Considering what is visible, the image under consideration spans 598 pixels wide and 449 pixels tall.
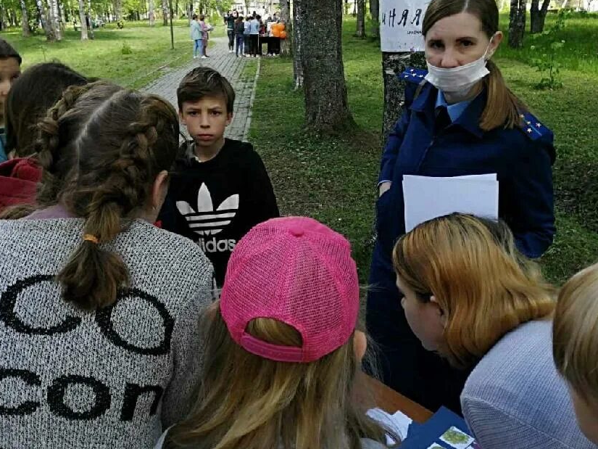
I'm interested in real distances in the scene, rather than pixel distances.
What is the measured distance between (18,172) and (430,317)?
126cm

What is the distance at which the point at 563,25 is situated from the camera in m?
10.9

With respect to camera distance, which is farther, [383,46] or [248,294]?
[383,46]

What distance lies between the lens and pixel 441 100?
231cm

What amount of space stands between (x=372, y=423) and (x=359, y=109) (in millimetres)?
9539

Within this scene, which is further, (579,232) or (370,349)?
(579,232)

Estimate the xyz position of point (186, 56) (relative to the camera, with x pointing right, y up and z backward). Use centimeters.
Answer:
(-455, 680, -2325)

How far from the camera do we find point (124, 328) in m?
1.20

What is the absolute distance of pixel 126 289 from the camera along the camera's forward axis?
121cm

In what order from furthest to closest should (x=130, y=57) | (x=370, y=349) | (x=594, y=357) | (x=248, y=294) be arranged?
1. (x=130, y=57)
2. (x=370, y=349)
3. (x=248, y=294)
4. (x=594, y=357)

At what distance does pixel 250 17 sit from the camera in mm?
25096

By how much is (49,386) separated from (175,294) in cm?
30

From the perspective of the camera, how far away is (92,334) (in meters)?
1.17

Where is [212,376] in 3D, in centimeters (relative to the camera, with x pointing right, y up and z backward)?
(-17, -30, -117)

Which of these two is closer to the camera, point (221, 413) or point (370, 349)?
point (221, 413)

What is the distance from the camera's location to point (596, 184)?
579 cm

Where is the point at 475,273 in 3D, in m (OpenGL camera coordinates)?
(0.49, -0.14, -1.63)

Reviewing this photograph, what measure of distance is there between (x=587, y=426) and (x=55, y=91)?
6.02 feet

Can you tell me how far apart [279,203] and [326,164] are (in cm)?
137

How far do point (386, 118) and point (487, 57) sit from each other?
212 centimetres

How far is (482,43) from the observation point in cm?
219

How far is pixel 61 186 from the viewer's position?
1353 millimetres

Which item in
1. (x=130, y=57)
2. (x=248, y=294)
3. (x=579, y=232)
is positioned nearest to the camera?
(x=248, y=294)
